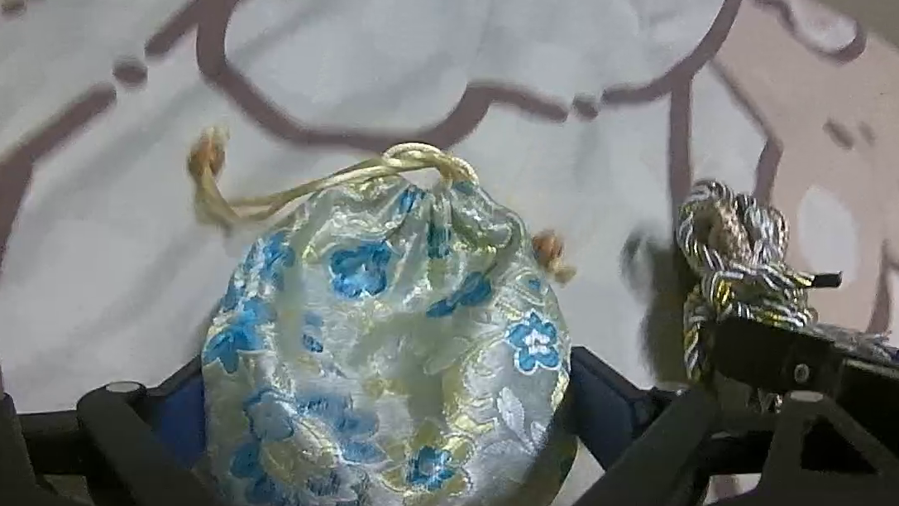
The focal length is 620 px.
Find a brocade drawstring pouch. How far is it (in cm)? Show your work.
Location: (389, 346)
Edge pixels: (206, 333), (563, 320)
Size in the image = √((563 - 206)² + (333 - 320)²) = 357 px
Physical size ≈ 7.7 cm
Distance from the camera = focal length · physical size / size in the image = 620 · 7.7 / 357 = 13.4 cm
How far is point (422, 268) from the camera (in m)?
0.137
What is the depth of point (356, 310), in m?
0.130
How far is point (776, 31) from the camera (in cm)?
34.2
